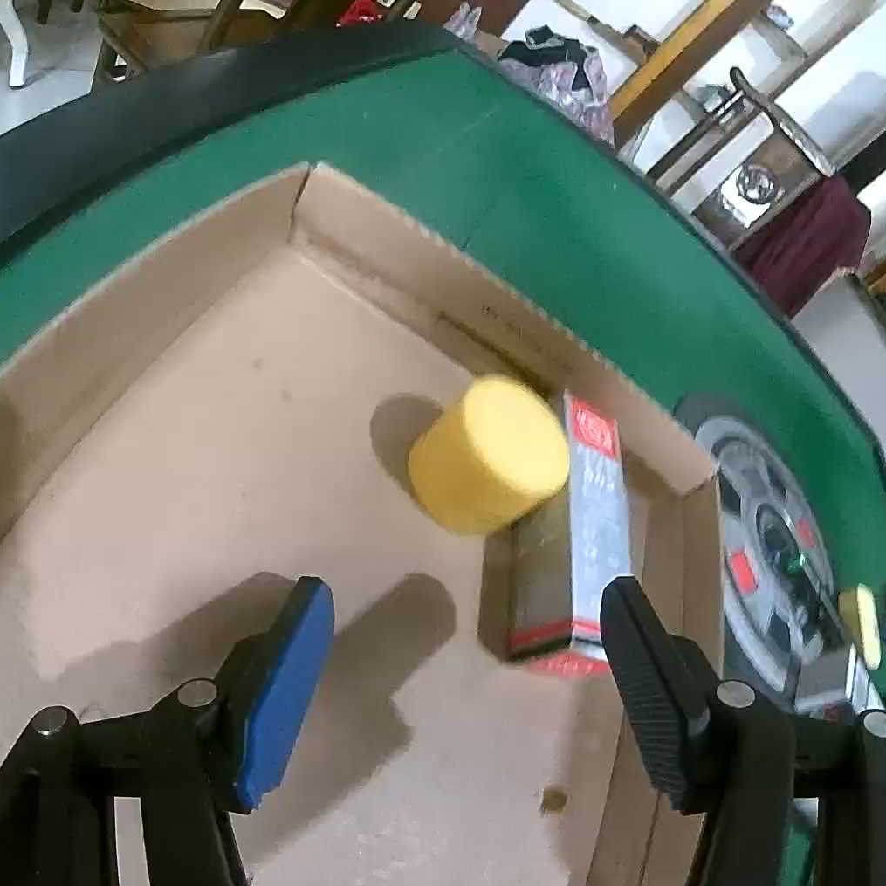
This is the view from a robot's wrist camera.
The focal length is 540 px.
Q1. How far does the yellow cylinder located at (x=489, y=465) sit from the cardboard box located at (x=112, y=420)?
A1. It comes to 100 mm.

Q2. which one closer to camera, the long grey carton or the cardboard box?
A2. That's the cardboard box.

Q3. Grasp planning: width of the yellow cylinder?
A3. Something like 49 mm.

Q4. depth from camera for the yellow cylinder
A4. The camera is 138 mm from the yellow cylinder.

